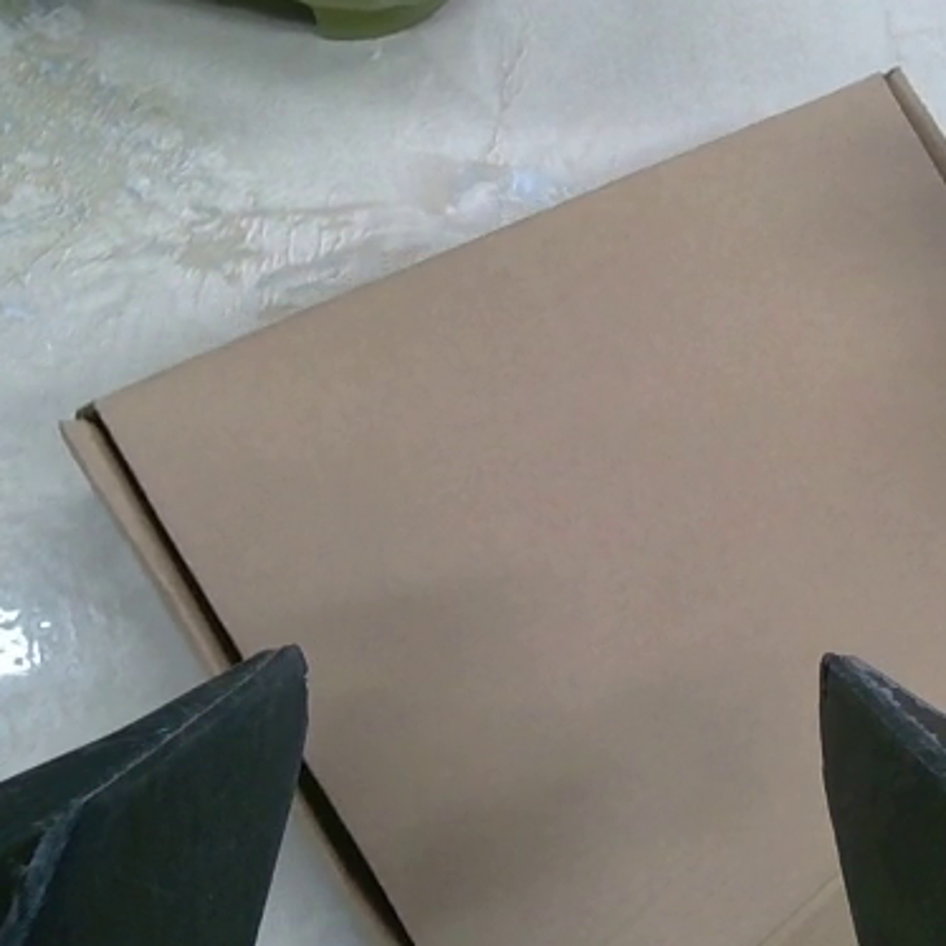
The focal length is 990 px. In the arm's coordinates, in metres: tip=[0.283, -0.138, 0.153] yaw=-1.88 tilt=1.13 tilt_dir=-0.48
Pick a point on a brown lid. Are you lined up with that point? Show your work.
Brown lid: pixel (623, 451)
Going straight down, the gripper lands at: (453, 701)
Gap right in the image ≈ 0.039 m
Gap up in the image ≈ 0.061 m
Image right, in the arm's axes = (cos(yaw), sin(yaw)) = (cos(-1.88), sin(-1.88)) = (-0.304, -0.953)
Image up, in the arm's axes = (-sin(yaw), cos(yaw)) = (0.953, -0.304)
Move = gap right × image right + gap up × image up = 0.039 × (-0.304, -0.953) + 0.061 × (0.953, -0.304) = (0.046, -0.056) m
New position = tip + move = (0.283, -0.138) + (0.046, -0.056) = (0.329, -0.194) m
Distance to move = √(0.046² + (-0.056)²) = 0.072 m
Lined up (within 0.02 m)? 0.072 ≥ 0.02, so no
